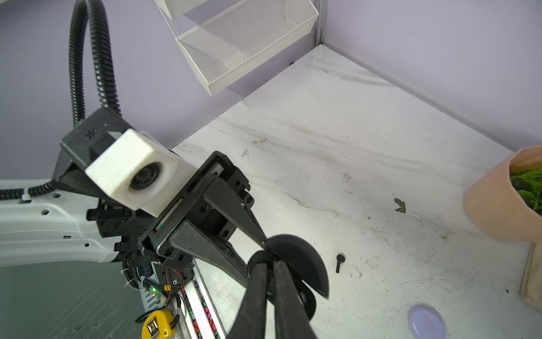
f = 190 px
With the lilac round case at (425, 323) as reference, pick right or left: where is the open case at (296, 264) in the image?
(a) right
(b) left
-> (b) left
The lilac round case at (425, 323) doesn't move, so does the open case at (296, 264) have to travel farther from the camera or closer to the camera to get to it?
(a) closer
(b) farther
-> (b) farther
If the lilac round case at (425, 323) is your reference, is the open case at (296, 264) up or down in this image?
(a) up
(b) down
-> (a) up
